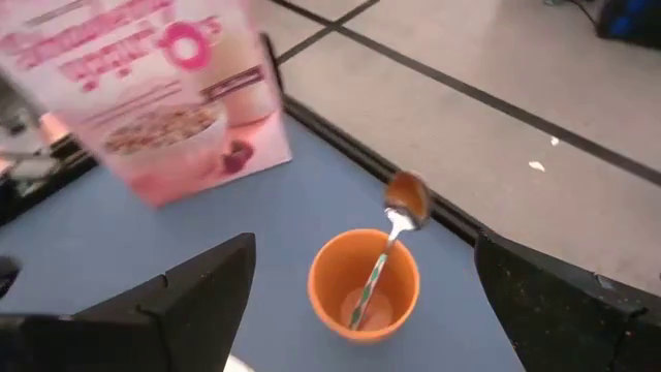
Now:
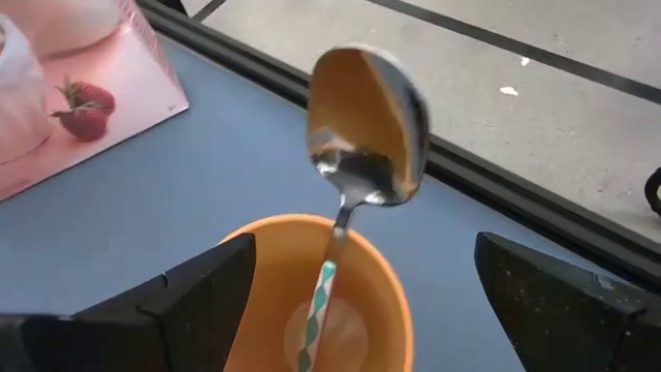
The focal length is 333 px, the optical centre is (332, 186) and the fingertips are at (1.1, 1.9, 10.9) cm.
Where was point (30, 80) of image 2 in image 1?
[219, 137]
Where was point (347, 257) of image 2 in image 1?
[393, 255]
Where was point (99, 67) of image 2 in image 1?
[253, 133]
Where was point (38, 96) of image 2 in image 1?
[219, 145]
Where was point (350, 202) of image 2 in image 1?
[398, 228]
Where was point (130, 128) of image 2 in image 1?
[256, 168]
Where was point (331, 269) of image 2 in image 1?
[384, 258]
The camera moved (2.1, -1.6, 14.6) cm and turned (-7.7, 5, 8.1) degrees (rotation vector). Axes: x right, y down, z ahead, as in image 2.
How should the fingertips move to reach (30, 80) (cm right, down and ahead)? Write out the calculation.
In image 1: (219, 137)
Lens distortion: small
Without the rotation = (219, 137) rotated by (7.7, -5, -8.1) degrees = (172, 107)
Disparity in x = 172 - 30 = 142 px
Pixels from centre = 172 - 332 = -160 px
Depth = (focal length · move right - pixels from centre · move ahead) / disparity = (333 · 2.1 - (-160) · 14.6) / 142 = (699.3 - (-2336)) / 142 = 3035.3 / 142 = 21.4 cm
Right of the camera ≈ -19.7 cm
Down from the camera ≈ -6.9 cm
Offset = (right, down, depth) - fingertips = (-19.7, -6.9, 21.4) - (1.1, 1.9, 10.9) = (-20.8, -8.8, 10.5) cm
Is that point where the fingertips would close? no
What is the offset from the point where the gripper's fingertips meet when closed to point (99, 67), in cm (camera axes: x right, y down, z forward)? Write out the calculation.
In image 1: (253, 133)
Lens distortion: small
Without the rotation = (253, 133) rotated by (7.7, -5, -8.1) degrees = (208, 99)
Disparity in x = 208 - 99 = 109 px
Pixels from centre = 208 - 332 = -124 px
Depth = (focal length · move right - pixels from centre · move ahead) / disparity = (333 · 2.1 - (-124) · 14.6) / 109 = (699.3 - (-1810.4)) / 109 = 2509.7 / 109 = 23.0 cm
Right of the camera ≈ -16.3 cm
Down from the camera ≈ -8.3 cm
Offset = (right, down, depth) - fingertips = (-16.3, -8.3, 23.0) - (1.1, 1.9, 10.9) = (-17.4, -10.2, 12.1) cm
Is that point where the fingertips would close? no
